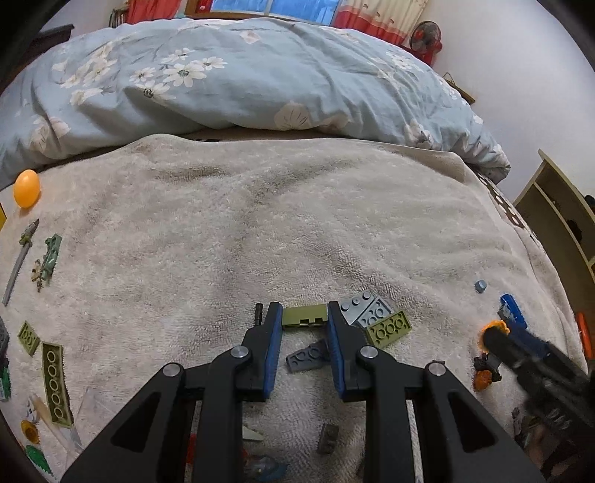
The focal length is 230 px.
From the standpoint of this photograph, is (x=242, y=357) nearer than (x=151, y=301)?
Yes

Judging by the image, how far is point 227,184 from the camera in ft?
0.531

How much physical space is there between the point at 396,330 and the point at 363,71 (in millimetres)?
371

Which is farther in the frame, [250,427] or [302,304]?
[302,304]

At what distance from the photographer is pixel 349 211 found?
0.185 meters

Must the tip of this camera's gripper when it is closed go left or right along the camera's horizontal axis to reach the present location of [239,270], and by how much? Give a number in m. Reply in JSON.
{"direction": "left", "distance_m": 0.036}

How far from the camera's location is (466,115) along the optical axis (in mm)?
362

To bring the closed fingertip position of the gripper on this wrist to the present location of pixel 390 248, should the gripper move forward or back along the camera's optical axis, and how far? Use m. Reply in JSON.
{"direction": "forward", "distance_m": 0.038}

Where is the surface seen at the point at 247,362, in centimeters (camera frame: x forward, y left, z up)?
(7.2, 1.9, -4.0)

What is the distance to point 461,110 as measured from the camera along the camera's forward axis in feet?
1.184

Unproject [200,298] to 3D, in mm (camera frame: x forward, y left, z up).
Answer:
(110, 54, -26)

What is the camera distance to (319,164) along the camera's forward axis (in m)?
0.213

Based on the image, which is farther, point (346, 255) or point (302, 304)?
point (346, 255)

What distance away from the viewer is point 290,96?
0.725 feet

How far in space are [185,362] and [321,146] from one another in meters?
0.237

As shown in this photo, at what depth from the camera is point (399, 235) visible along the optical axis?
0.598 feet

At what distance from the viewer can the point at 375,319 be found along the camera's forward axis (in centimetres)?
12.8

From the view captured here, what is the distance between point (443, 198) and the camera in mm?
251

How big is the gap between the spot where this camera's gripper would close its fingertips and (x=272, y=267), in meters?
0.030

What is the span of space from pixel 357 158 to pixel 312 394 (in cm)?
23.9

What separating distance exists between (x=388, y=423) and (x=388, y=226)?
0.541 feet

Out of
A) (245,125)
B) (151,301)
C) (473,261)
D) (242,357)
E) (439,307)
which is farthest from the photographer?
(245,125)

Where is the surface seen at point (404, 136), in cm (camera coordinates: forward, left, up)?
(29.6, -15.8, 17.4)

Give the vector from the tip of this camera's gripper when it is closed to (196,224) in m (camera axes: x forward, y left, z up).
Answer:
(0.007, 0.069, 0.051)

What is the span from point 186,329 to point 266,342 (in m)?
0.045

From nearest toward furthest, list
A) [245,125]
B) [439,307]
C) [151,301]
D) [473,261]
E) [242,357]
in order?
[242,357] < [151,301] < [439,307] < [473,261] < [245,125]

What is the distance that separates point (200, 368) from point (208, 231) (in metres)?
0.089
